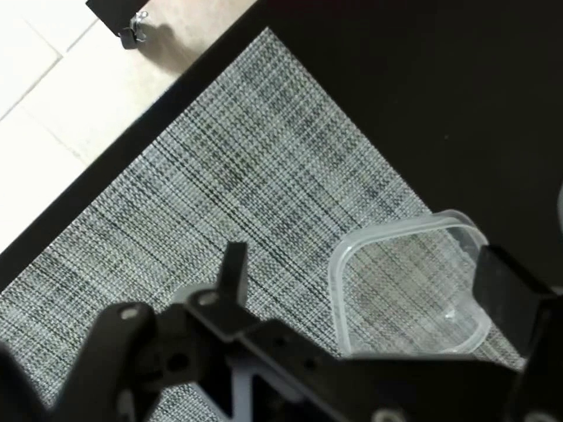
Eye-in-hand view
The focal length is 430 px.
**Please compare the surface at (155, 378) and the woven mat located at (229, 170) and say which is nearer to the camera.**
the surface at (155, 378)

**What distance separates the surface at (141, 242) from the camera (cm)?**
23.9 cm

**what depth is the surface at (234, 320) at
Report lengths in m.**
0.103 m

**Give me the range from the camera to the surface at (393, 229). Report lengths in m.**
0.254 m

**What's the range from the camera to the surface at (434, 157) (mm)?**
246 mm

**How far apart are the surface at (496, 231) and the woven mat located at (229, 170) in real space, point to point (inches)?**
6.6 in

